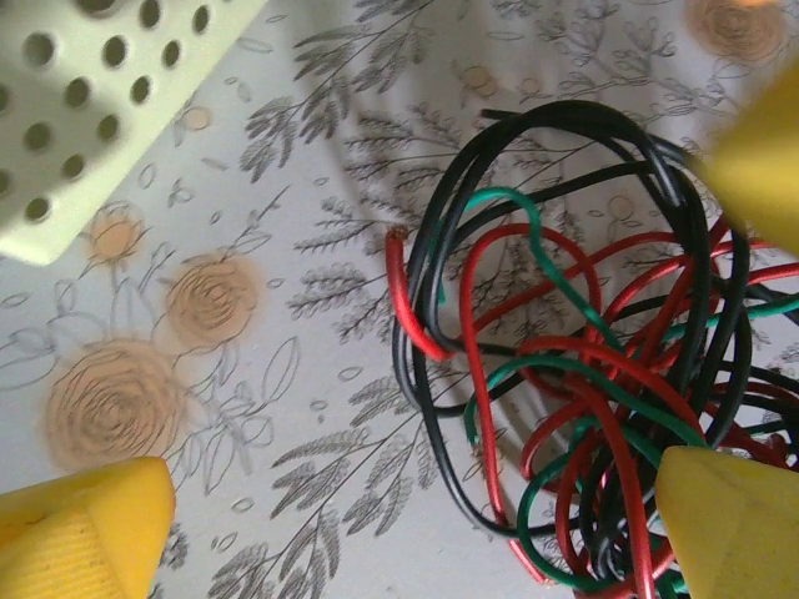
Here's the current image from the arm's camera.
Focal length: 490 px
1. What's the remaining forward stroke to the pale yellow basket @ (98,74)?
Approximately 2.6 in
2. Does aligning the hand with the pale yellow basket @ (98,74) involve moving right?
No
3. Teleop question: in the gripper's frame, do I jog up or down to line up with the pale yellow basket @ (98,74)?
Up
